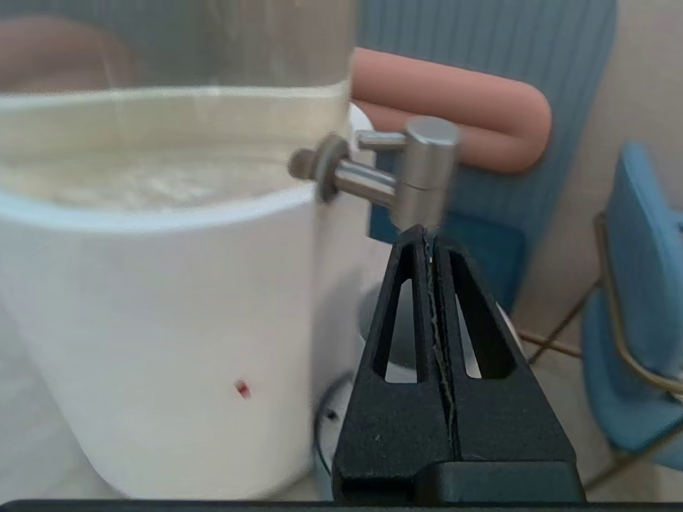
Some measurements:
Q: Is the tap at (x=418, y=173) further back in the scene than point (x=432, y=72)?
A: no
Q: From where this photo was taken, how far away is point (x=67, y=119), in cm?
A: 18.5 cm
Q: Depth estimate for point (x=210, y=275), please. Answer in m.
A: 0.210 m
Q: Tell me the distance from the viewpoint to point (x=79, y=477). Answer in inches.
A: 13.8 in
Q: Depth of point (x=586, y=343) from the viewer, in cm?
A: 101.2 cm
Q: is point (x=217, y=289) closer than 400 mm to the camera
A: yes
